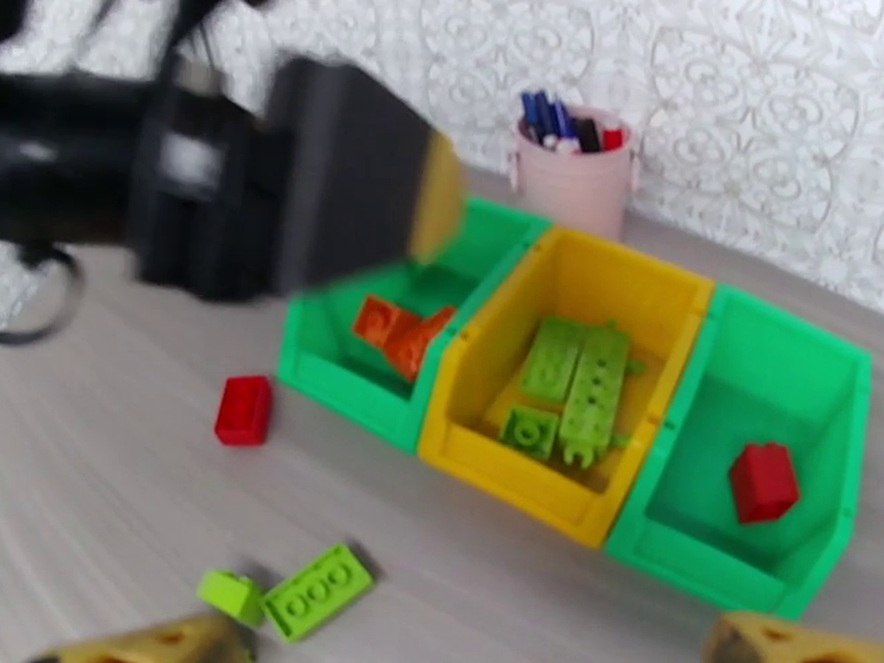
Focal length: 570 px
Operator: Does hugging the right side of the frame give more or less clearance from the yellow bin near [586, 279] than hugging the left side?
Robot: less
Operator: Suppose the orange lego near [380, 318] is centered in the frame; which way should the camera turn to center the red lego near [762, 472] instead, right or left?
Robot: right
Operator: With the camera looking straight north, which compass direction, east or west, leads from the orange lego near [380, 318] toward the red lego near [762, 472]?
Robot: east
